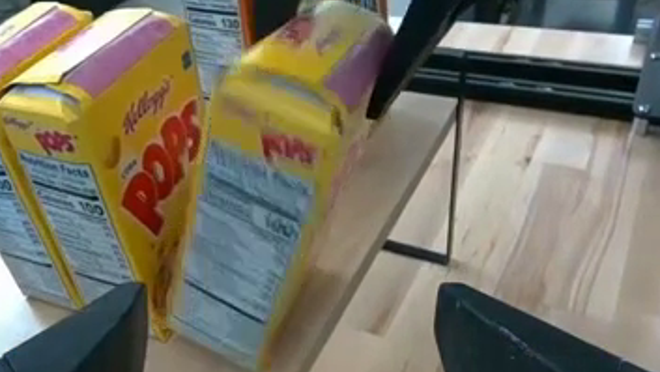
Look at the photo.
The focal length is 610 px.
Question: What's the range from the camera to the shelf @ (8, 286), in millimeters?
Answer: It's 294 millimeters away.

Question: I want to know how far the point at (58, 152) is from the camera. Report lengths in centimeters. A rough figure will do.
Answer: I'd estimate 20 centimeters.

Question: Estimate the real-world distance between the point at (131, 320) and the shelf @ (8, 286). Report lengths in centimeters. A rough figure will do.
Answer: Close to 25 centimeters.

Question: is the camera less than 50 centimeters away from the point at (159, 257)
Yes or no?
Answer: yes

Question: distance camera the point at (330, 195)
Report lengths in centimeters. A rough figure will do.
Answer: I'd say 19 centimeters.

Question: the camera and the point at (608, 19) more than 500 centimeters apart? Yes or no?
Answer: no

